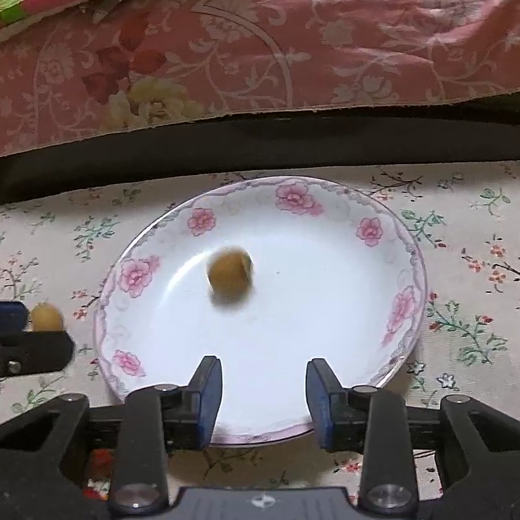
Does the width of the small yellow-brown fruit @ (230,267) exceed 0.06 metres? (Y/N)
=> N.
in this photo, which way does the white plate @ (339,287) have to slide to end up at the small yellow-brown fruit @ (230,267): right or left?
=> Left.
